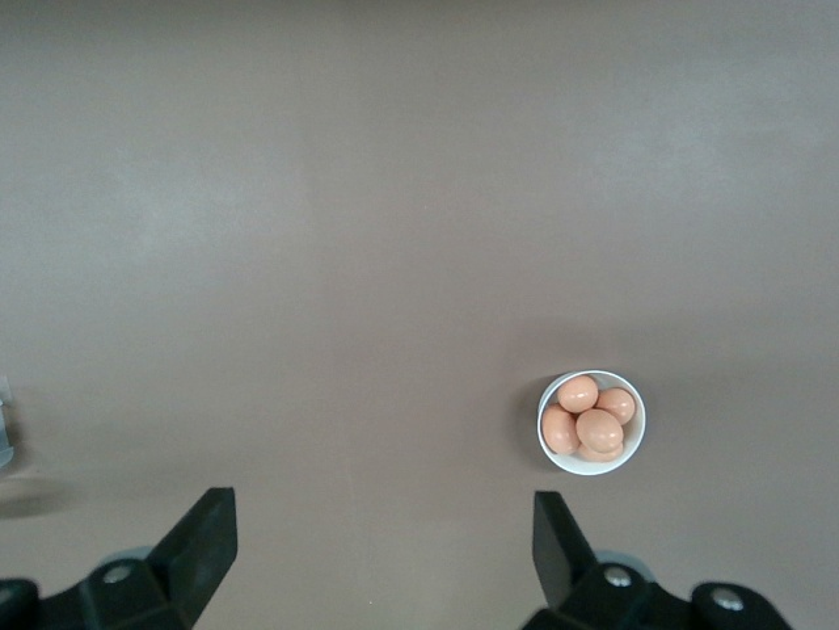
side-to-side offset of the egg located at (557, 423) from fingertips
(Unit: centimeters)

right 16.3

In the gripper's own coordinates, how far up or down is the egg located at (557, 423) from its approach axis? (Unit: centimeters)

down 10.2

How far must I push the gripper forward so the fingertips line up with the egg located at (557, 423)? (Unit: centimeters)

38.2

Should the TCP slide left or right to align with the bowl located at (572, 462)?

right

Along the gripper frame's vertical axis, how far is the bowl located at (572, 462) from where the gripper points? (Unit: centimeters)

down 14.8

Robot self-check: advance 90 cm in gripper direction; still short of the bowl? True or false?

false

